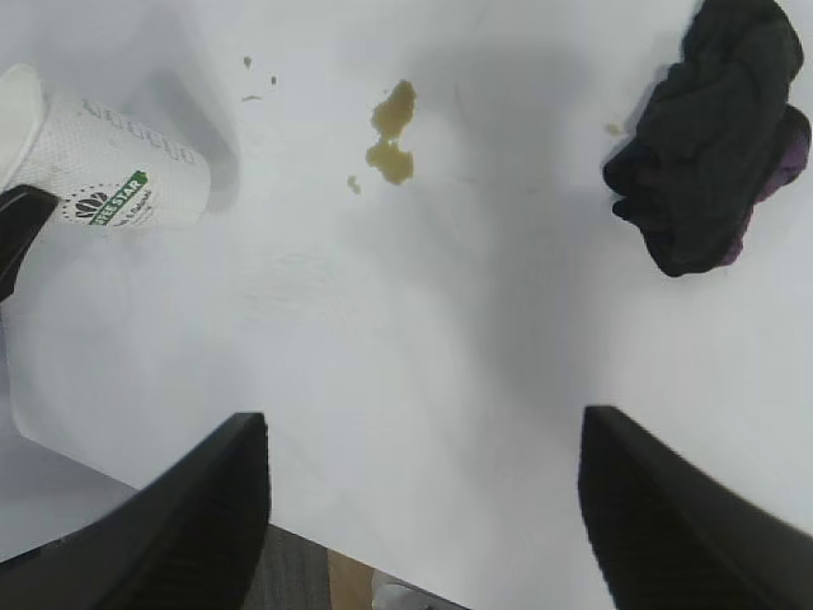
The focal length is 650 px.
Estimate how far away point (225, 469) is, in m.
0.10
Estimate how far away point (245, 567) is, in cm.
10.7
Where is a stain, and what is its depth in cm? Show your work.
Pixel: (394, 113)
Opposite edges: (389, 180), (392, 92)
Size in the image = sqrt((392 - 389)^2 + (180 - 92)^2) = 88 px
Actual size ≈ 5.4 cm
Distance from the camera = focal length * actual size / size in the image = 650 * 5.4 / 88 = 39.9 cm
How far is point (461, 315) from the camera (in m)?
0.39
